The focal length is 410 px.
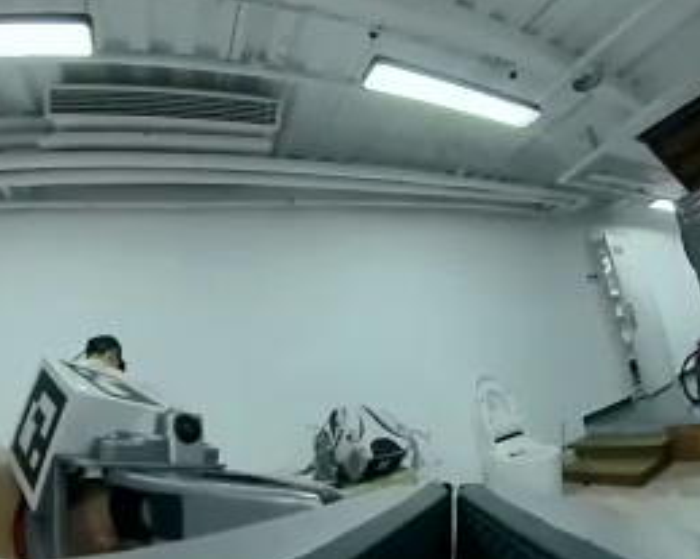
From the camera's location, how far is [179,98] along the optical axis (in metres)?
2.16

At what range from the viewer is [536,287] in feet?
11.88

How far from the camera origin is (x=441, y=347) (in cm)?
309.4

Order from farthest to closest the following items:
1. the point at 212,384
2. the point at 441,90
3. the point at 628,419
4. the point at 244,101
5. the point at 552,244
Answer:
the point at 552,244
the point at 628,419
the point at 212,384
the point at 244,101
the point at 441,90

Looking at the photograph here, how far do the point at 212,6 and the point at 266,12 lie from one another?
0.859 ft

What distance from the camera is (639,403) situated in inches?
139.31

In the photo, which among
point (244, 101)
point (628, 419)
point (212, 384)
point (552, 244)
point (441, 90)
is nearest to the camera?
point (441, 90)

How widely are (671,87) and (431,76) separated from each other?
1.93 m

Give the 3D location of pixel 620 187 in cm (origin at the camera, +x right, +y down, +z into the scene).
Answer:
(282.8, -101.6, 364.5)

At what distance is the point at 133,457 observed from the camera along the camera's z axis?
196 millimetres

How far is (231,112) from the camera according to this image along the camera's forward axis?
7.524 ft

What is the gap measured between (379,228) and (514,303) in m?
1.41

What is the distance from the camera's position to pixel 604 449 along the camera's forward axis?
2717 millimetres

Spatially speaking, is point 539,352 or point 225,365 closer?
point 225,365

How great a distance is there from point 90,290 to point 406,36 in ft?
7.94

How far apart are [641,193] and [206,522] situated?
16.669 ft

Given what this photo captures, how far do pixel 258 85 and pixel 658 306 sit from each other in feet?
16.09

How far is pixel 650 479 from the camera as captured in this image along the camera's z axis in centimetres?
215.3

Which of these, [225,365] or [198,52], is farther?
[225,365]

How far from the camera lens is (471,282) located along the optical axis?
3.38 metres

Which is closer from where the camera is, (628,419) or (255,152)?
(255,152)

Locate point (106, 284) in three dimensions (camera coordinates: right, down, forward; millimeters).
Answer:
(-1553, 31, 2540)

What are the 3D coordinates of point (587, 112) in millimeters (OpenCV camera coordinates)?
(1875, -1406, 2797)
